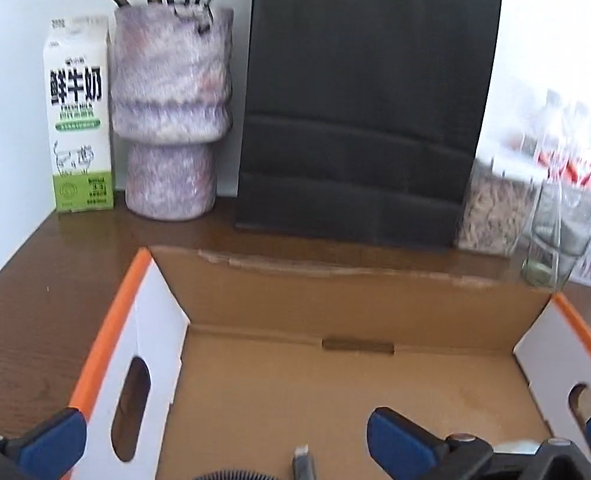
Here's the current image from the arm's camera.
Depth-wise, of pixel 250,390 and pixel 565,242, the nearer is pixel 250,390.
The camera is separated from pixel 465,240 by 0.544 m.
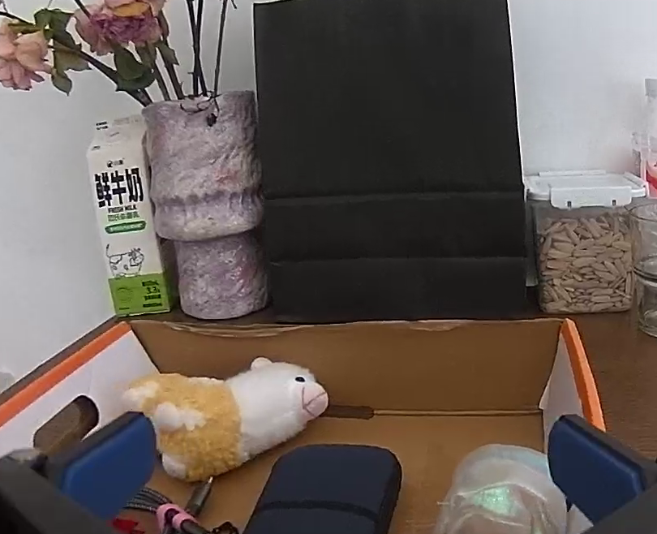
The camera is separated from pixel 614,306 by 0.544 m.
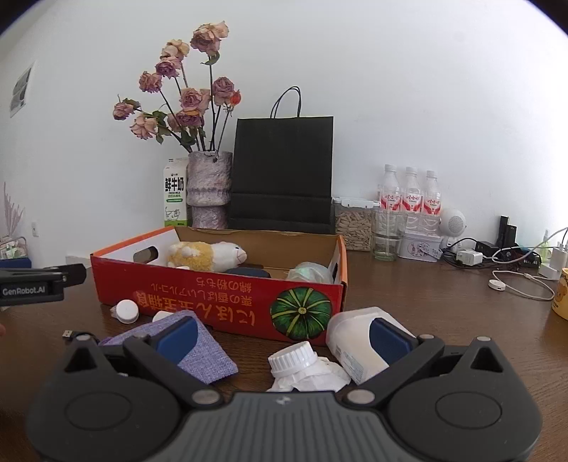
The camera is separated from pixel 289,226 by 0.648 m.
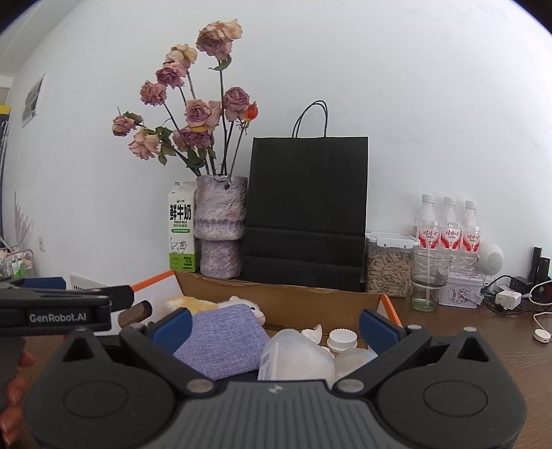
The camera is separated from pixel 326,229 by 0.509 m.
